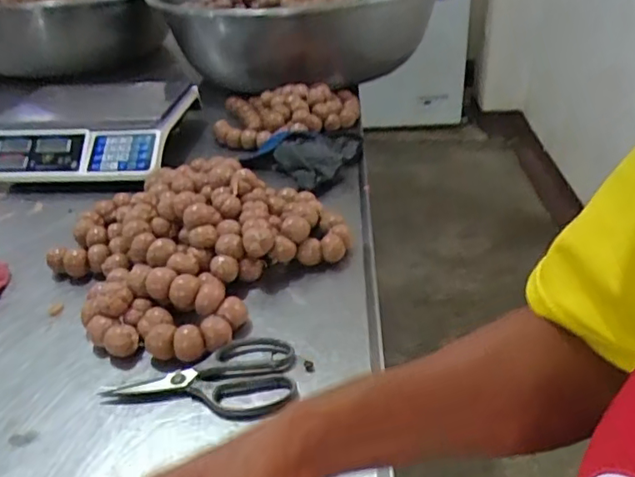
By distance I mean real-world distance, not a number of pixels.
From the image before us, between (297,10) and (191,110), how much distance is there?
28.2 centimetres

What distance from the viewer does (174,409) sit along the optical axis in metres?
0.57

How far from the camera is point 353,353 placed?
0.62m

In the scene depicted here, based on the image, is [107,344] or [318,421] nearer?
[318,421]

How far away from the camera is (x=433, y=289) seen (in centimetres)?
183.5

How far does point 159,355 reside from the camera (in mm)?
627

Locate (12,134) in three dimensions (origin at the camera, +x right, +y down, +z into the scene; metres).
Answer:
(-0.503, -0.171, 0.936)

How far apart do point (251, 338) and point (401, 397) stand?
1.093ft

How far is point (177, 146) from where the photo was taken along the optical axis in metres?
1.21

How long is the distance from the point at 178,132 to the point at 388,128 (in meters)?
1.74

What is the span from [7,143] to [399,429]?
0.86 meters

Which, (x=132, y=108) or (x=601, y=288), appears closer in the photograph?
(x=601, y=288)

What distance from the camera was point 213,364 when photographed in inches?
24.09

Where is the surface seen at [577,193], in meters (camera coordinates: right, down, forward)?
(1.040, -0.182, 2.269)

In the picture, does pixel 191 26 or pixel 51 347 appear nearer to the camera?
pixel 51 347

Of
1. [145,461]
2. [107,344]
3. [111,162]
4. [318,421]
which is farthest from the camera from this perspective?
[111,162]

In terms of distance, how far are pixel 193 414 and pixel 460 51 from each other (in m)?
2.47

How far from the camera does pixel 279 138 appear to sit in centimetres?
100.0

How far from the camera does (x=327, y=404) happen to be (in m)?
0.33

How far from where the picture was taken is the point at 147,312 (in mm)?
653

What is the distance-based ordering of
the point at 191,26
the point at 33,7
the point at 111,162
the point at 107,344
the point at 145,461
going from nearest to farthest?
the point at 145,461 < the point at 107,344 < the point at 111,162 < the point at 191,26 < the point at 33,7

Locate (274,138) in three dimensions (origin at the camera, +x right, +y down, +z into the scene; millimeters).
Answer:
(-76, -179, 1009)

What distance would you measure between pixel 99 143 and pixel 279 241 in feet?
1.37
